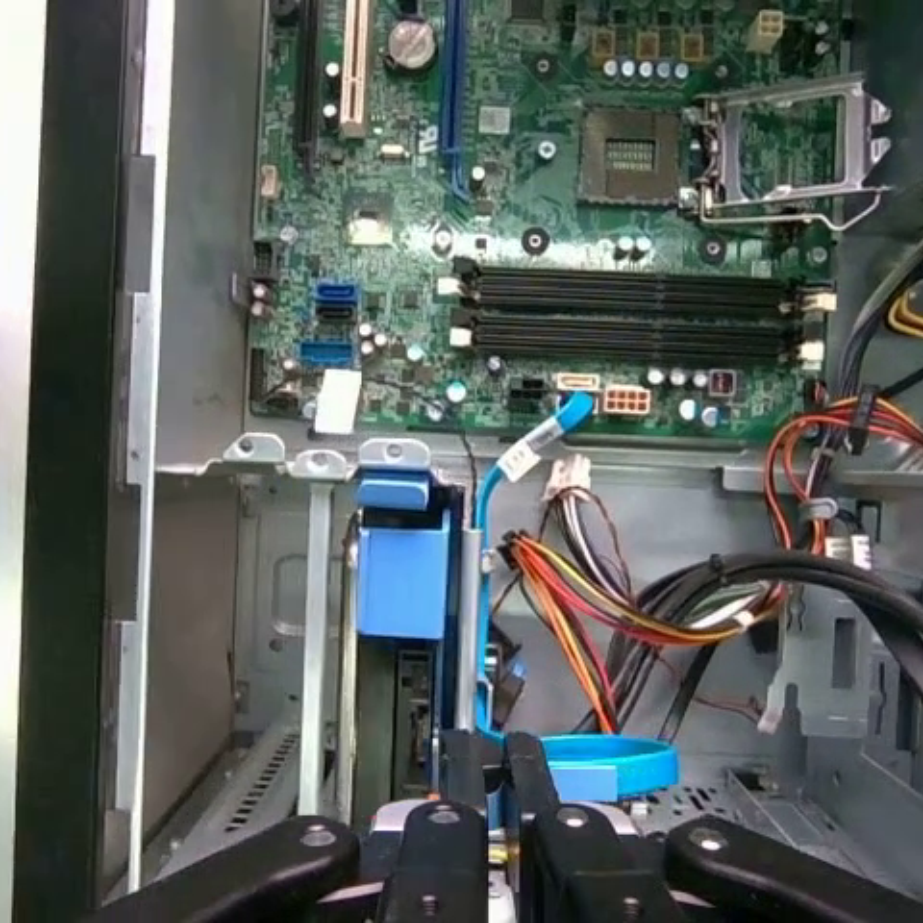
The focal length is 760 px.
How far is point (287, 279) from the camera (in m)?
0.33
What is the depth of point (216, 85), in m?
0.28
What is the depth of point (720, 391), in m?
0.32
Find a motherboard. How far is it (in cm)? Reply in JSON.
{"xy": [487, 235], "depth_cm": 32.5}
